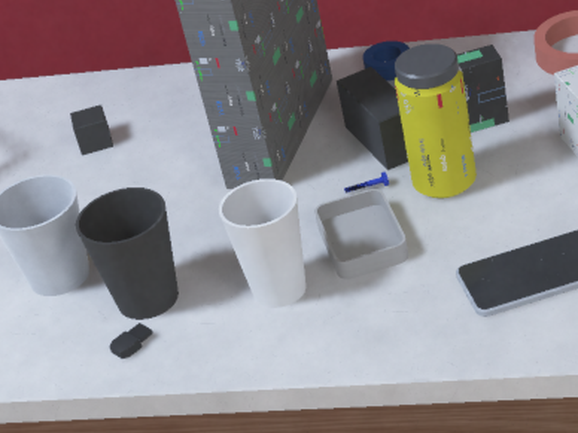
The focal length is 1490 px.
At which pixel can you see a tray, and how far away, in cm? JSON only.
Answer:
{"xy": [361, 234], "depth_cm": 142.5}

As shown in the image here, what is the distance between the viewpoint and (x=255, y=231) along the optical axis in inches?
51.22

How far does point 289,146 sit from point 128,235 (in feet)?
0.725

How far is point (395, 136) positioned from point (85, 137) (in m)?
0.354

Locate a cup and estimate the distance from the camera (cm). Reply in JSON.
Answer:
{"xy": [267, 243], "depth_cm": 131.1}

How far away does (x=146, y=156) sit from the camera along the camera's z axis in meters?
1.609

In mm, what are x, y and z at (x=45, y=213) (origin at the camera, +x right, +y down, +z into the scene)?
(-239, -3, 1465)

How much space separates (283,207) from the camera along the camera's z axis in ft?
4.454

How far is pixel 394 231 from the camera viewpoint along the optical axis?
4.655ft

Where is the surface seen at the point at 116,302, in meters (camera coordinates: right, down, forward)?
(-0.160, 0.081, 1.390)

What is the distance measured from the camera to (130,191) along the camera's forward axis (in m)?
1.385

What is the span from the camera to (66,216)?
1395 millimetres

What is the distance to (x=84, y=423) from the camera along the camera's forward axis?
2.216 m

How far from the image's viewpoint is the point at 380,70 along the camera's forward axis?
1.631 metres

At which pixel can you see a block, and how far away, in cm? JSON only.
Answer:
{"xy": [91, 130], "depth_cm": 161.9}
